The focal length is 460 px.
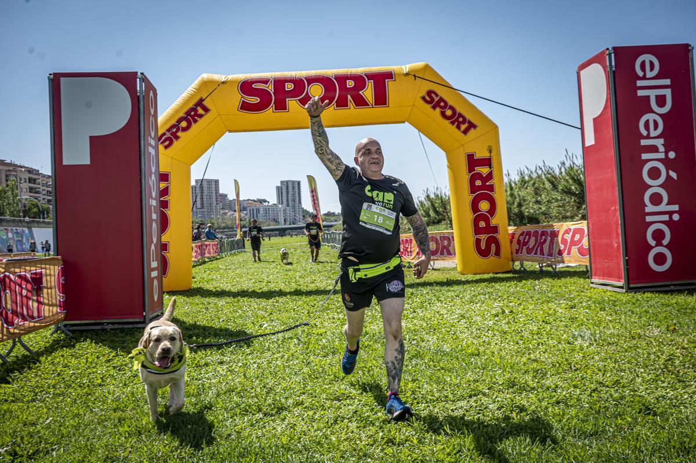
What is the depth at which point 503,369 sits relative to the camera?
4.63 metres

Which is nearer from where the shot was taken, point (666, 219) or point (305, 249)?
point (666, 219)

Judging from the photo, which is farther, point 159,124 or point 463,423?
point 159,124

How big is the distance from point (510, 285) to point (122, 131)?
8.29m

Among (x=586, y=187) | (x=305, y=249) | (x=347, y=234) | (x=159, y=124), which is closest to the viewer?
(x=347, y=234)

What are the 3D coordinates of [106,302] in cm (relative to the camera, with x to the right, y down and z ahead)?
(-382, 113, 726)

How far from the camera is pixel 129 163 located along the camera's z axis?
7.49 meters

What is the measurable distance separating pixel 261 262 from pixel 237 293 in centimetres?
1089

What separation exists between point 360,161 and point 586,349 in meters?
3.35

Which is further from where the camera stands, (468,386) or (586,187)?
(586,187)

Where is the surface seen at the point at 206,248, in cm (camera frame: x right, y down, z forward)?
(-784, 96, 2536)

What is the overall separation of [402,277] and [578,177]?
16.7 metres

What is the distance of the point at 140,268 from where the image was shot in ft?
24.2

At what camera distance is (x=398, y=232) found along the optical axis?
4094mm

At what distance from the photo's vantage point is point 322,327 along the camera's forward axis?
277 inches

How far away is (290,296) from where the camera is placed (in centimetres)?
1041

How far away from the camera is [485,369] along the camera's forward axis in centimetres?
464

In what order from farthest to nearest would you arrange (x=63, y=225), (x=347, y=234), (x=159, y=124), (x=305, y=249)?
(x=305, y=249) > (x=159, y=124) > (x=63, y=225) > (x=347, y=234)

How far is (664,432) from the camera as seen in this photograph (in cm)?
307

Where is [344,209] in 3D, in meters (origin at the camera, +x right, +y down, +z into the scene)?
(-0.03, -0.20, 4.14)

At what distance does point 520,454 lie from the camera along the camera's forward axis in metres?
2.91

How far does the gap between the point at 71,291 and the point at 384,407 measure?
574 centimetres

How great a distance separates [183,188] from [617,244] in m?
9.99
